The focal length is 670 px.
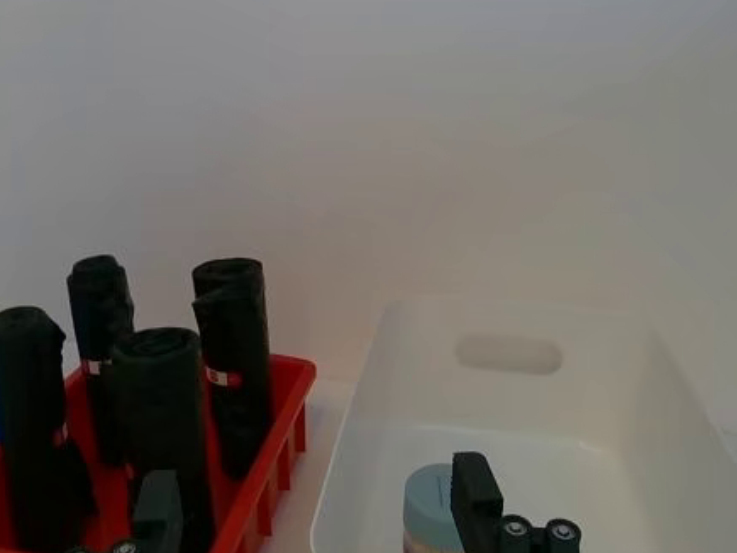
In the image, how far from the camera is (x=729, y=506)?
341 mm

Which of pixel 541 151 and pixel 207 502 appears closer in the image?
pixel 207 502

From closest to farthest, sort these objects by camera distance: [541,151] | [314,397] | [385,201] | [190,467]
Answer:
1. [190,467]
2. [541,151]
3. [385,201]
4. [314,397]

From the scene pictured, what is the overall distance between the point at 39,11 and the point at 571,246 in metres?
0.484

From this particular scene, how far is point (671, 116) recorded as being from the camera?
0.490 meters

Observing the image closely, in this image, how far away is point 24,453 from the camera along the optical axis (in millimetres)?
362

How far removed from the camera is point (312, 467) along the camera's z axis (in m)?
0.506

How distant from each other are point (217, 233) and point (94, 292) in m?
0.176

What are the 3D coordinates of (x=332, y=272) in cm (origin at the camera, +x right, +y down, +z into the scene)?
(-3.2, -0.4, 58.5)

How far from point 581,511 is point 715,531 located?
0.122 metres

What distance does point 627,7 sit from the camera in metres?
0.469

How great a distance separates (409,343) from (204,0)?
316 millimetres

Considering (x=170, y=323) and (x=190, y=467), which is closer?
(x=190, y=467)

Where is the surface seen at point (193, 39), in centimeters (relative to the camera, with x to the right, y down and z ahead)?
(-14.2, -19.3, 53.0)

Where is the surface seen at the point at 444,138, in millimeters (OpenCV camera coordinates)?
(58, -107, 523)

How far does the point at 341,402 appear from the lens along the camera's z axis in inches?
23.35

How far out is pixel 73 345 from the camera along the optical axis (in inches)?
26.22

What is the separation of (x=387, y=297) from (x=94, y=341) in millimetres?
250

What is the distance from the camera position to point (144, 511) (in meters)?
0.145

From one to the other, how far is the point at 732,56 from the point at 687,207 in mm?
106

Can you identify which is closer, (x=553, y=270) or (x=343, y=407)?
(x=553, y=270)

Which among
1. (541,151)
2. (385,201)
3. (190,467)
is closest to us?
(190,467)

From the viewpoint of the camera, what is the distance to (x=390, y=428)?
0.531 meters
